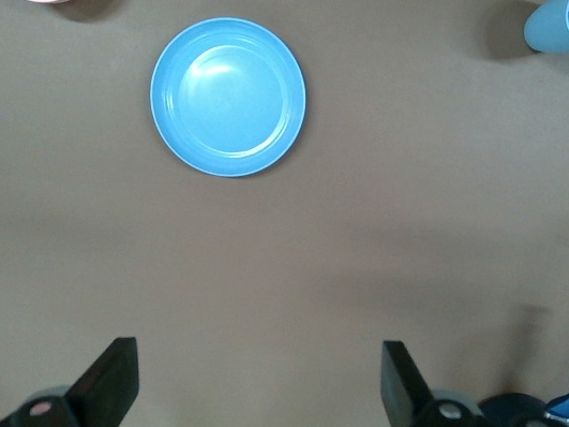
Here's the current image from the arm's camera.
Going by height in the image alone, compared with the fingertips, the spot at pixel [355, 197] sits higher.
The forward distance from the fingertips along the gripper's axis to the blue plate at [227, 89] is 40.4 cm.
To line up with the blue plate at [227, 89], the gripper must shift left.
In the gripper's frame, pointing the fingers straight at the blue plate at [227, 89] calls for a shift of 6.9 cm left and 15.8 cm up.
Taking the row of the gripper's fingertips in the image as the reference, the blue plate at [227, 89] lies above it.
